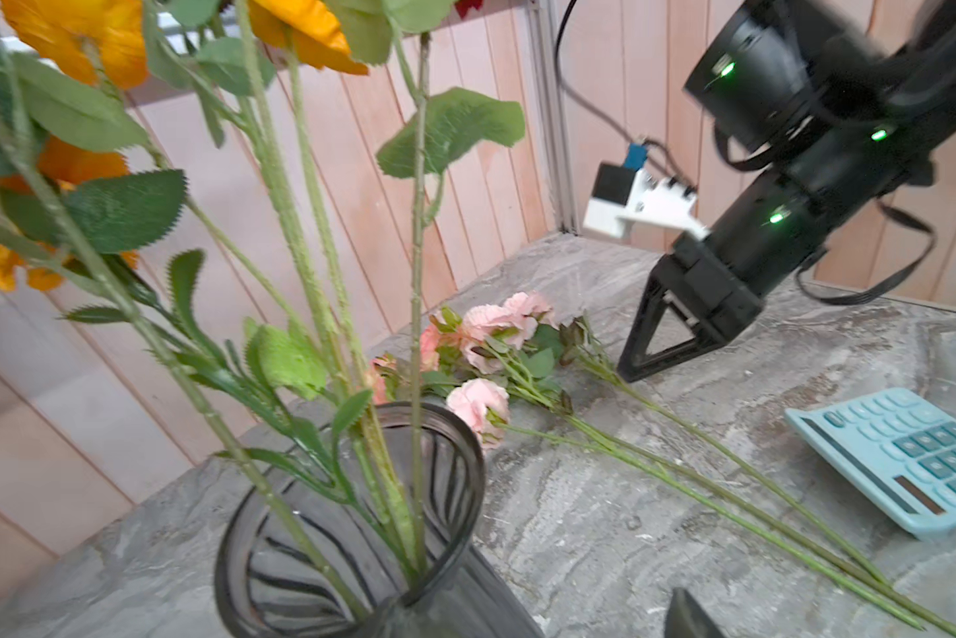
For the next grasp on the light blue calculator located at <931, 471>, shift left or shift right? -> Should be right.
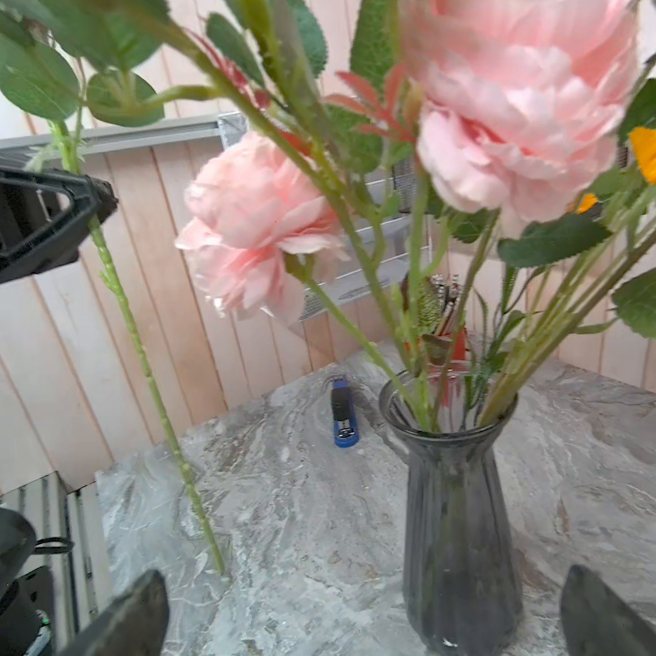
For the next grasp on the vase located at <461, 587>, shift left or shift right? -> Should be right.
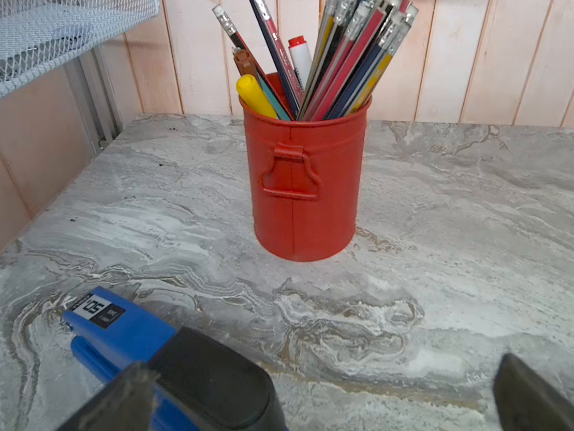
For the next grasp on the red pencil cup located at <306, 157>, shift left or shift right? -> Should be left.
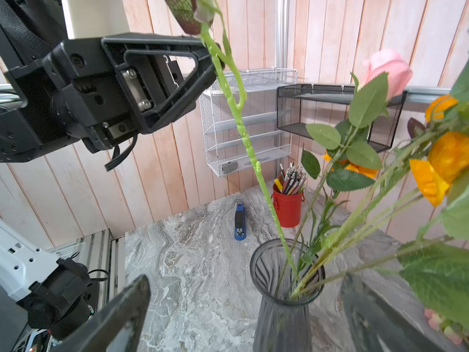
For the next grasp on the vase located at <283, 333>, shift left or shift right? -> Should be right.
